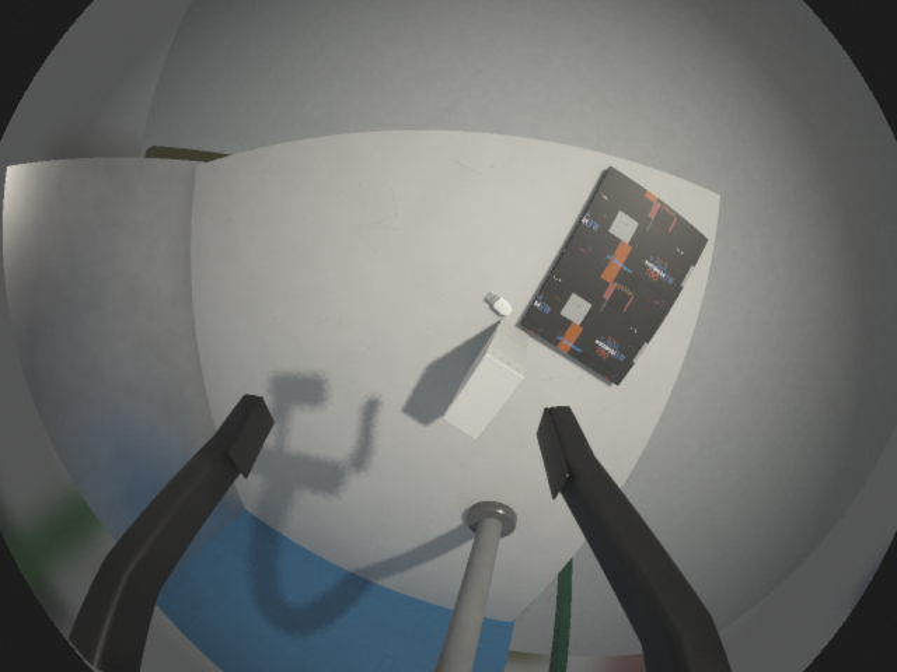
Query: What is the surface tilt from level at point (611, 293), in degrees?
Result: 0°
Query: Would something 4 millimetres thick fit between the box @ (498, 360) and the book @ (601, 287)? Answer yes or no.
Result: yes
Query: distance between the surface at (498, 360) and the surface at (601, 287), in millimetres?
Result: 168 millimetres
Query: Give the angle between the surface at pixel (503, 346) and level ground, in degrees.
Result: 90°
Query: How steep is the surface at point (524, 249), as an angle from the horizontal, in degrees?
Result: 0°
